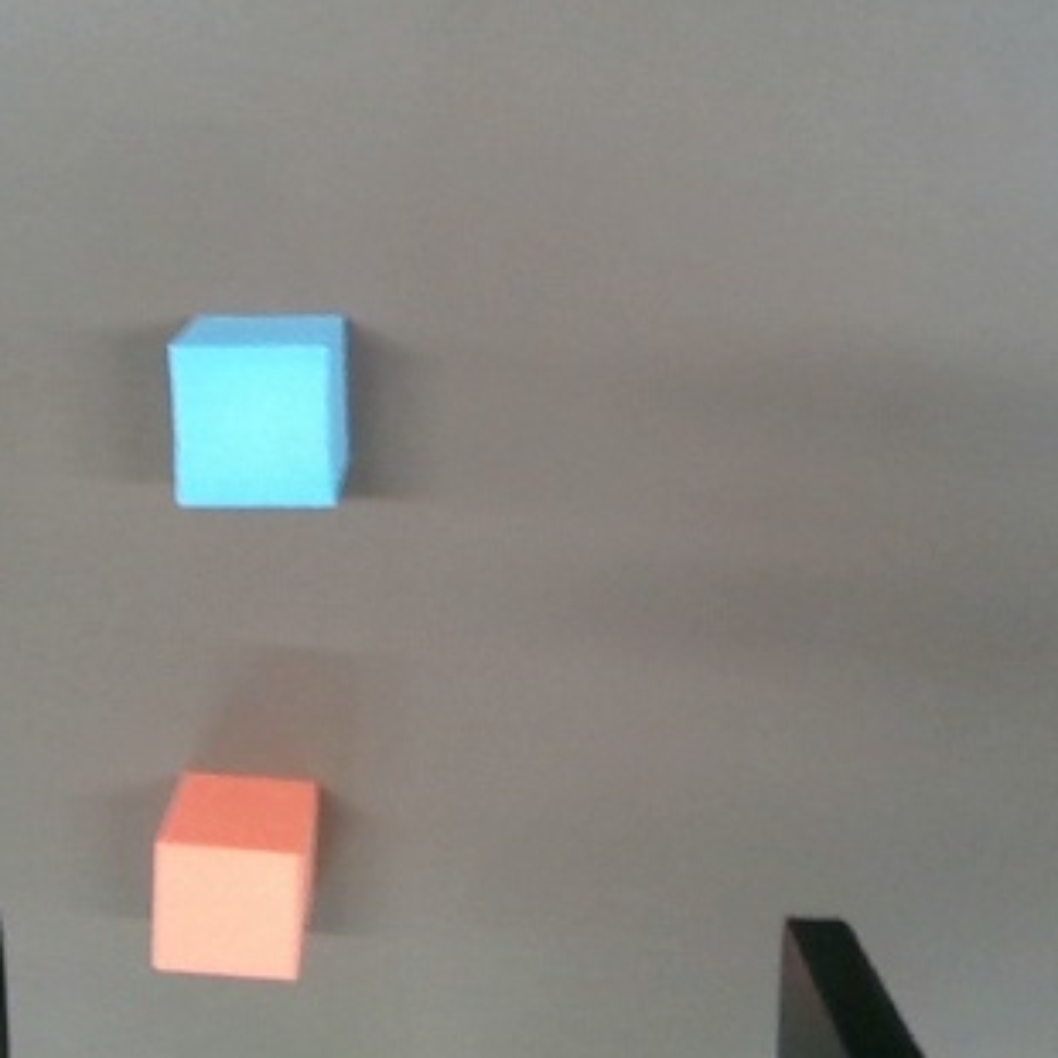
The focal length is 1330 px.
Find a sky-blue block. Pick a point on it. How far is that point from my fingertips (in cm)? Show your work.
Where the fingertips would meet: pixel (406, 947), depth ≈ 16.4 cm
Sky-blue block: pixel (261, 377), depth ≈ 48.6 cm
Ahead = object depth − fingertip depth = 48.6 − 16.4 = 32.2 cm
Right of the fingertips ≈ -7.4 cm
Down from the fingertips ≈ -9.2 cm
Straight-line distance = √(ahead² + right² + down²) = √(32.2² + (-7.4)² + (-9.2)²) = 34.3 cm
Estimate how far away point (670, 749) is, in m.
0.603
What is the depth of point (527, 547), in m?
0.572
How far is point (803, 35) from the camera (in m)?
0.512
